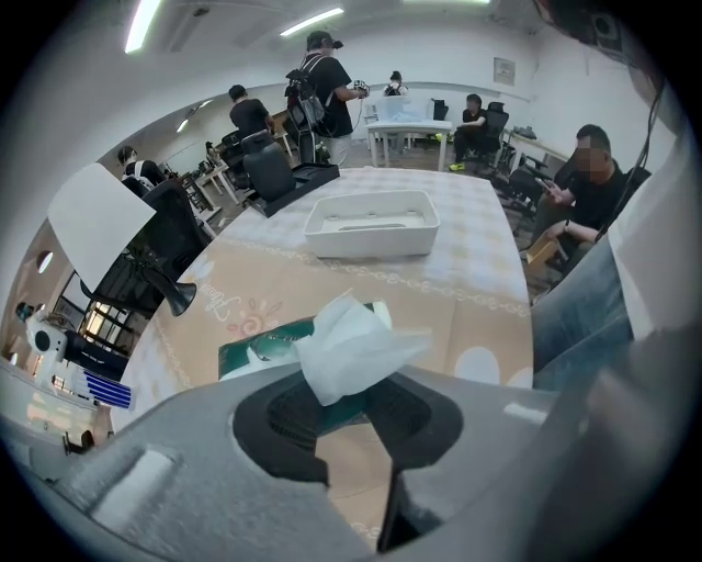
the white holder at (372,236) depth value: 9.6 in
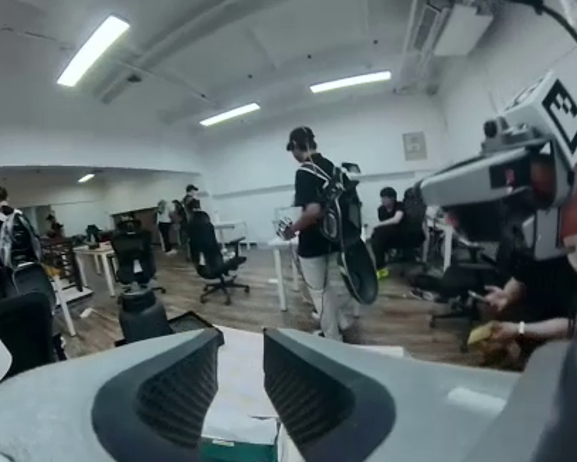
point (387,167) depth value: 172.3 in
